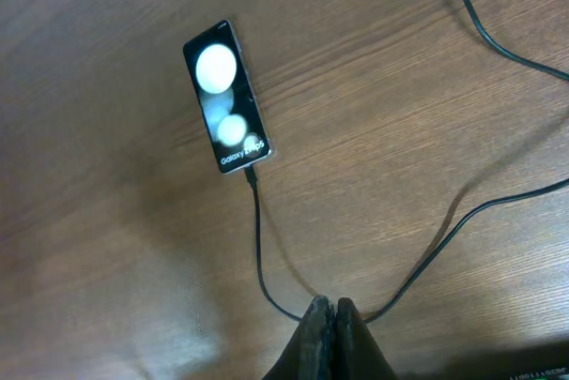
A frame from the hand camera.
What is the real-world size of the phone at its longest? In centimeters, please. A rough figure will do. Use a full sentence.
The longest visible dimension of the phone is 17cm.
